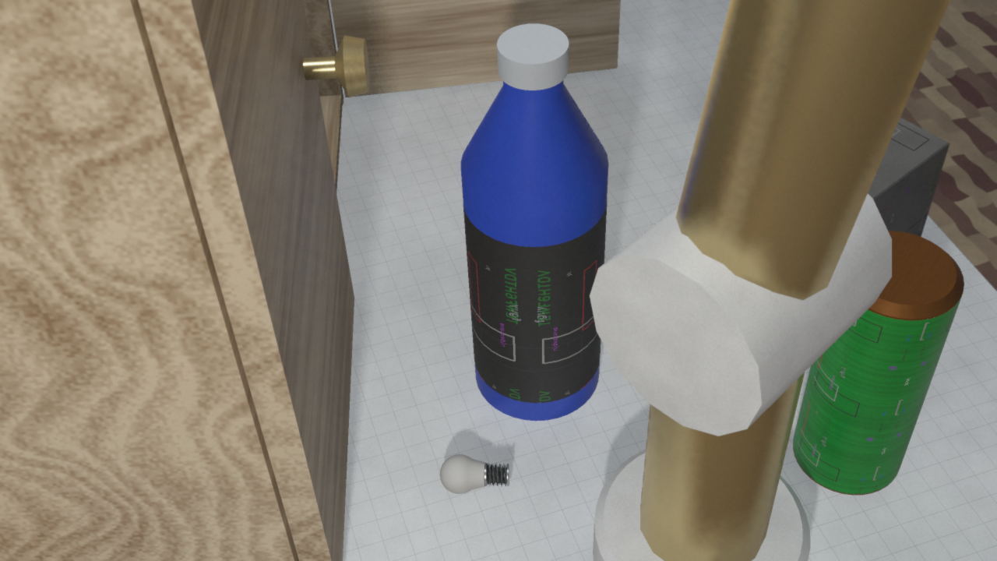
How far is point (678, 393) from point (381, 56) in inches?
17.86

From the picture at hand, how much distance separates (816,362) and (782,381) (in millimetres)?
161

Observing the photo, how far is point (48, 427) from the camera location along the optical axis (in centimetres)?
42.9

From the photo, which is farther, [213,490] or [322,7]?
[322,7]

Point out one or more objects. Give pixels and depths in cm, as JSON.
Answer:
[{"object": "can", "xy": [878, 374], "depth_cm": 50.3}, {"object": "bulb", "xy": [471, 474], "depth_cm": 56.7}]

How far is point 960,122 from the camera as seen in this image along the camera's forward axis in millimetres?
2259

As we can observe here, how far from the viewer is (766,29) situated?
0.308 meters

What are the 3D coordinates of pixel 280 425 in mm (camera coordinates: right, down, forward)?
(-84, 56, 444)

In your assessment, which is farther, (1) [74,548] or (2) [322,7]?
(2) [322,7]

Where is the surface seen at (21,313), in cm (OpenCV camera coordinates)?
(-15.9, 1.1, 38.6)

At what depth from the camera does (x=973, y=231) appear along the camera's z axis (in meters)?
2.041

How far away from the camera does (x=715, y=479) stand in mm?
452

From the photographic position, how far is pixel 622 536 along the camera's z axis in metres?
0.518

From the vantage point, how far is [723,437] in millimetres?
433

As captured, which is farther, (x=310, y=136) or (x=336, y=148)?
(x=336, y=148)

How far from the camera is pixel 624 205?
0.727 meters

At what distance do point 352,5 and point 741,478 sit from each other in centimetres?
44.6

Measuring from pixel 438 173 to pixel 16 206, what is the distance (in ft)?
1.372
